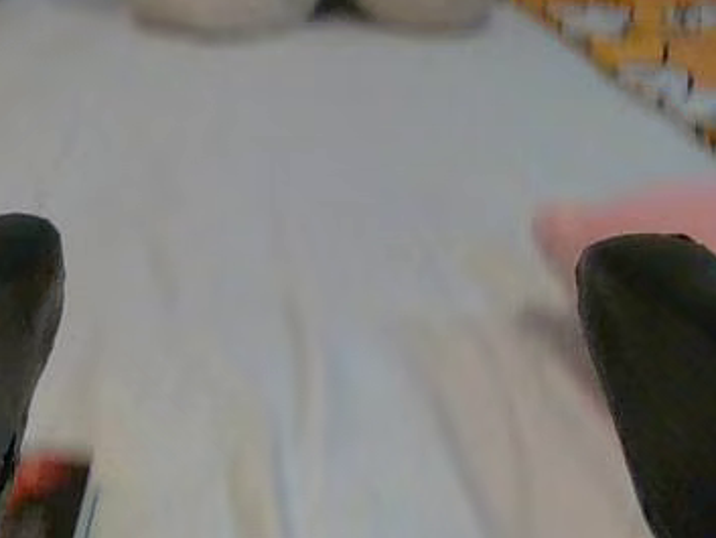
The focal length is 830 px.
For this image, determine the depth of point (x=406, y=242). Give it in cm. 59.0
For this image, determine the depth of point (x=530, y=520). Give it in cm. 37.9
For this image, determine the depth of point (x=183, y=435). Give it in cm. 40.5
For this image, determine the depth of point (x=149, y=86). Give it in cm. 83.1
